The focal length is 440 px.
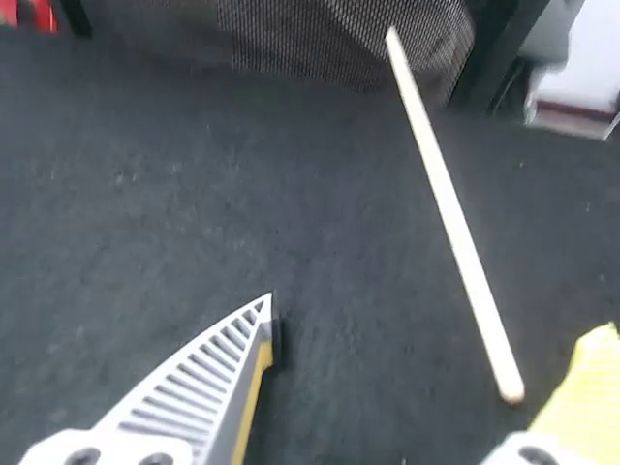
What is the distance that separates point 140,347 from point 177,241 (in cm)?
3.7

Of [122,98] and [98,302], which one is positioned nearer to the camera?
[98,302]

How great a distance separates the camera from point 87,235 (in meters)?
0.149

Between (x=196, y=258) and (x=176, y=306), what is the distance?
18mm

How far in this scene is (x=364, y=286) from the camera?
5.56 inches

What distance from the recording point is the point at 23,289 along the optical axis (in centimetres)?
13.6

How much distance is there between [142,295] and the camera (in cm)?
13.6

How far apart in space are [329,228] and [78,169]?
0.320ft

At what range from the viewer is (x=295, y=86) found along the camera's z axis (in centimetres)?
20.5

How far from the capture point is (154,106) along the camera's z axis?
0.629 feet

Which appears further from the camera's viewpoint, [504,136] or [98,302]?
[504,136]

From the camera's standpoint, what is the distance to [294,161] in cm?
17.5

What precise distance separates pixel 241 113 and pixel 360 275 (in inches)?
3.64

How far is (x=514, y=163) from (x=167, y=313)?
5.69 inches

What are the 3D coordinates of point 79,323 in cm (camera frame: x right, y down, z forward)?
(-6.5, 2.8, 13.0)

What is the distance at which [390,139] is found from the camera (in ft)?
0.608

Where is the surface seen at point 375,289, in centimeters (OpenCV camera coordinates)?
(2.4, 2.0, 14.1)

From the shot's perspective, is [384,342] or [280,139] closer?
[384,342]

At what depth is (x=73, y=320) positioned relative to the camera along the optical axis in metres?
0.131

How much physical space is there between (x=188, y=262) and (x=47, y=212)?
0.055 metres

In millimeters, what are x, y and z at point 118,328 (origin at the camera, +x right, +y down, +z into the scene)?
(-53, 30, 130)
